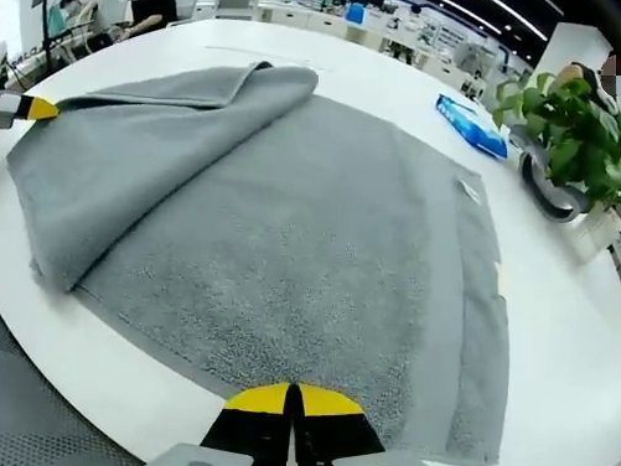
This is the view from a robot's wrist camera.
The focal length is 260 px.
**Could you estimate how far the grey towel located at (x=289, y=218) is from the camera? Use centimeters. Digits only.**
17.2

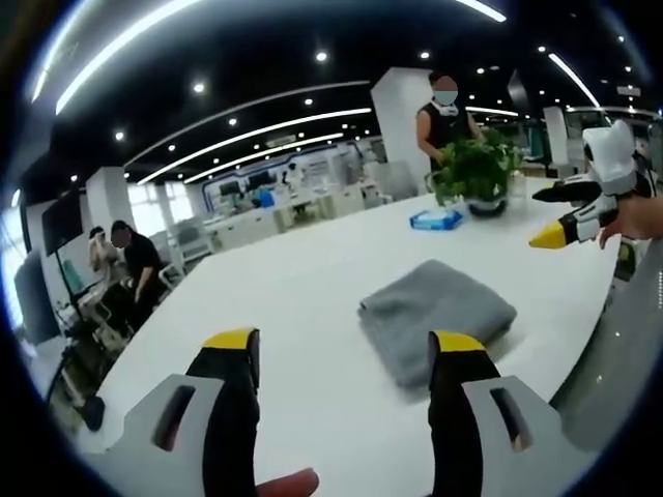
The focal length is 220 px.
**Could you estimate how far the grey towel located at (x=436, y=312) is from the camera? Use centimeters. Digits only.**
27.5

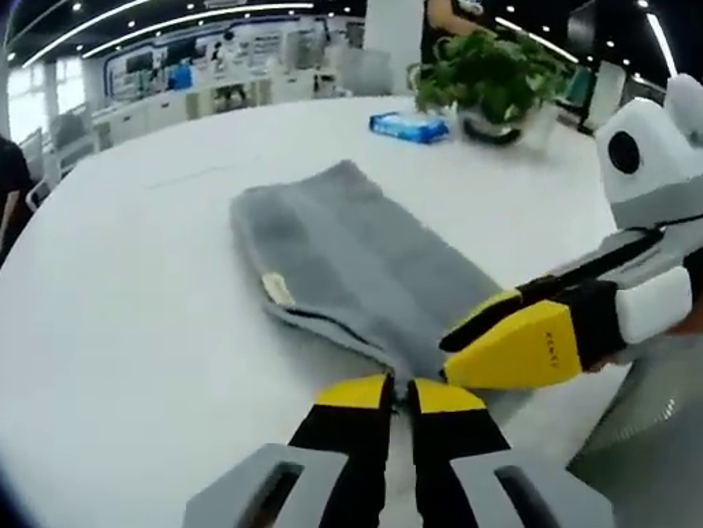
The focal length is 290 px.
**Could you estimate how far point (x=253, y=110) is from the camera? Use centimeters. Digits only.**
85.4

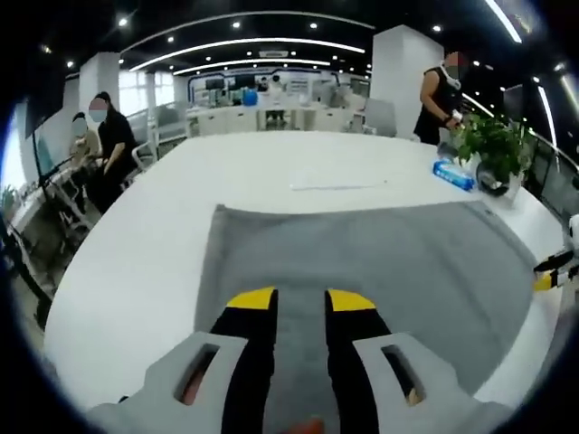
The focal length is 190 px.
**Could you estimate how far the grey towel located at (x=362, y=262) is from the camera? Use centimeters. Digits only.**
23.5

